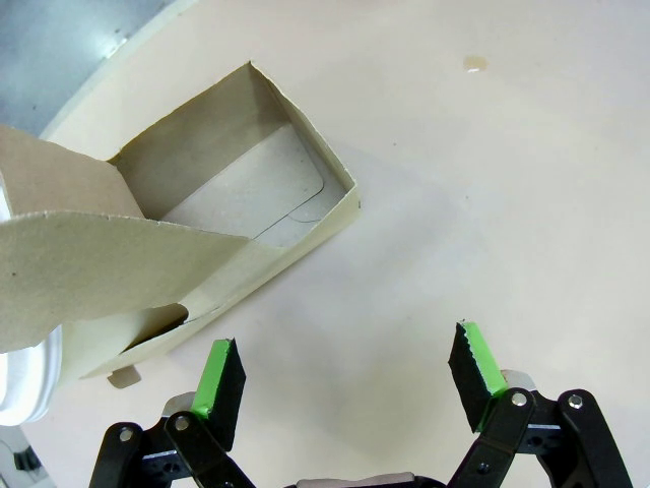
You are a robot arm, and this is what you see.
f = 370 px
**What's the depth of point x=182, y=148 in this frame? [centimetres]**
20.5cm

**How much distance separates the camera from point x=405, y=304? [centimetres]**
23.4cm

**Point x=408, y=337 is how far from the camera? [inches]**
9.1in

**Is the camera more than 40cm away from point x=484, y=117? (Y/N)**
N

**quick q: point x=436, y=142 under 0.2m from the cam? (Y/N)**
N

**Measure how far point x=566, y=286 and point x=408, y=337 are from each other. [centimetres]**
11.8cm

